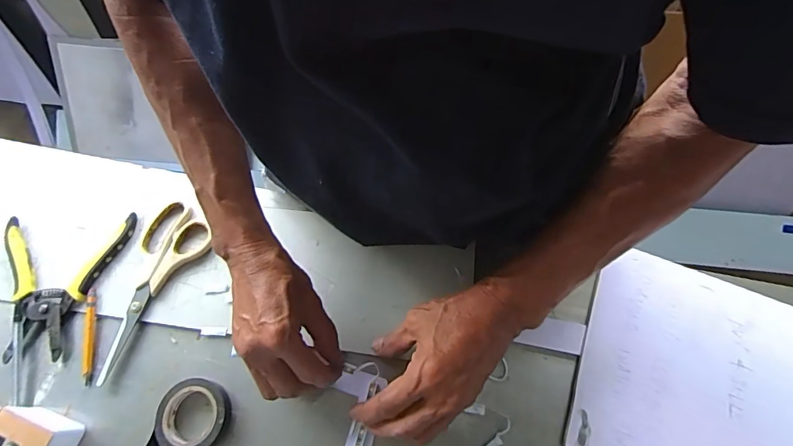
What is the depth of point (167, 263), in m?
0.448
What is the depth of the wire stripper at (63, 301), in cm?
45.9
